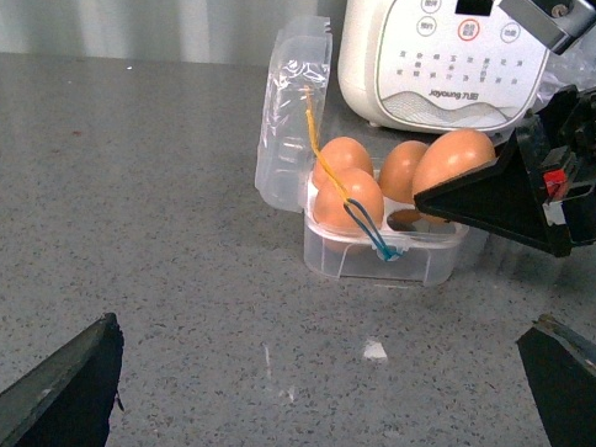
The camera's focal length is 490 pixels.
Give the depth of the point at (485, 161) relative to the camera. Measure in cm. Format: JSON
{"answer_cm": 28.1}
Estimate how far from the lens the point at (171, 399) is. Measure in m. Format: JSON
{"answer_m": 0.222}
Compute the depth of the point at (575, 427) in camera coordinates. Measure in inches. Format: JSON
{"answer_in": 3.4}
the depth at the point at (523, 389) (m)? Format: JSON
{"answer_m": 0.243}
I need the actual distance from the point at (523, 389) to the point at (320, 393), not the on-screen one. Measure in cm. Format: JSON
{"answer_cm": 10.0}
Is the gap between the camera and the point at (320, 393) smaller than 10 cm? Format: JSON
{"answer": false}
